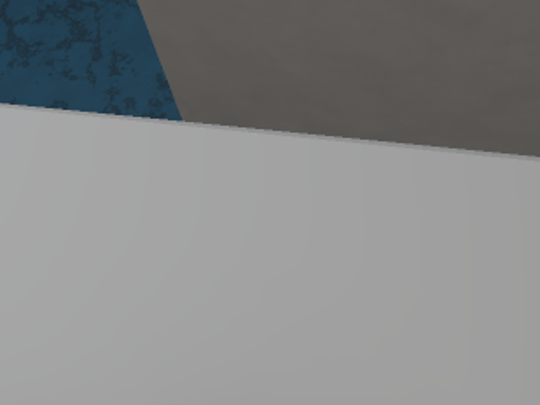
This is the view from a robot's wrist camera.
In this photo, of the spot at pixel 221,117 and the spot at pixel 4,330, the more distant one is the spot at pixel 221,117.
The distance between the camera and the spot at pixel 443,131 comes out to 94.5 centimetres.
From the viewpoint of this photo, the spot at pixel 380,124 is 95.1 centimetres away.
